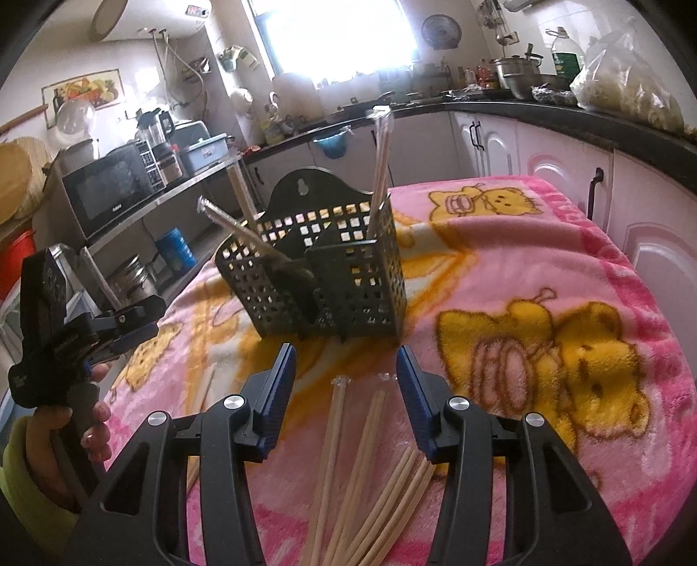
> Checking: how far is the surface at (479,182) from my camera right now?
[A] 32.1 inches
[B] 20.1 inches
B
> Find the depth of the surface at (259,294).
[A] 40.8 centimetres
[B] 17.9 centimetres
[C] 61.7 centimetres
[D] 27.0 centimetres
D
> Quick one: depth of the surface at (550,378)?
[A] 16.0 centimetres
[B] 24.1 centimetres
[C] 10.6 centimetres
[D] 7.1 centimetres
A
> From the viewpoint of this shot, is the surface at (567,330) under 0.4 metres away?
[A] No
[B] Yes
B
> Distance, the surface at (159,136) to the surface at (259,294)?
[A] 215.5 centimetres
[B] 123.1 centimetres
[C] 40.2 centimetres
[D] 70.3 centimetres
B
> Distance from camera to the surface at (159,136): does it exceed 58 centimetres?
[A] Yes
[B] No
A
